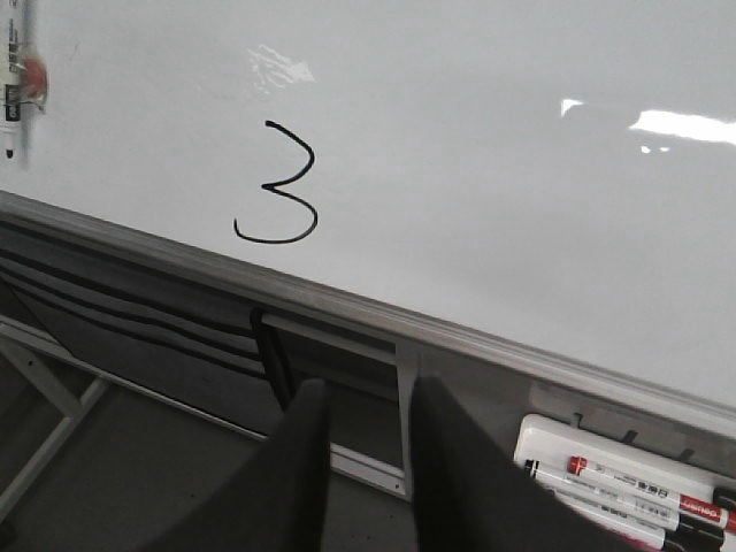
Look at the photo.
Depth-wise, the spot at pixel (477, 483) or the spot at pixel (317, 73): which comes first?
spot at pixel (477, 483)
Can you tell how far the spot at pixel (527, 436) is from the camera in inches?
18.0
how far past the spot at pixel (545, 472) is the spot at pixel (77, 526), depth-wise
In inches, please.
27.0
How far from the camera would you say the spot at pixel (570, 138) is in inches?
12.1
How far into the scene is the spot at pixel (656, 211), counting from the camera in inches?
11.9
